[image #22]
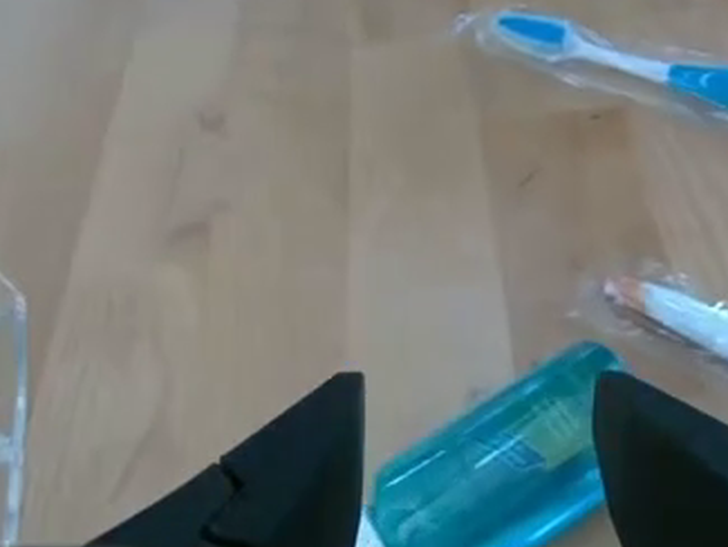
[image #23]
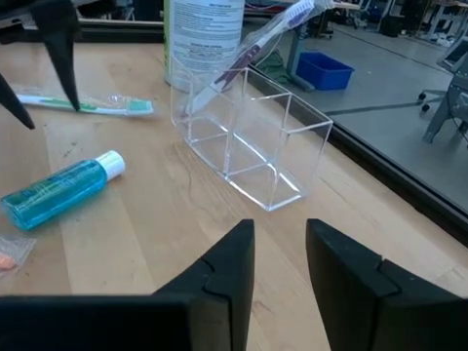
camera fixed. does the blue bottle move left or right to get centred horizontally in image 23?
right
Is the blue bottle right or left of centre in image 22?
right
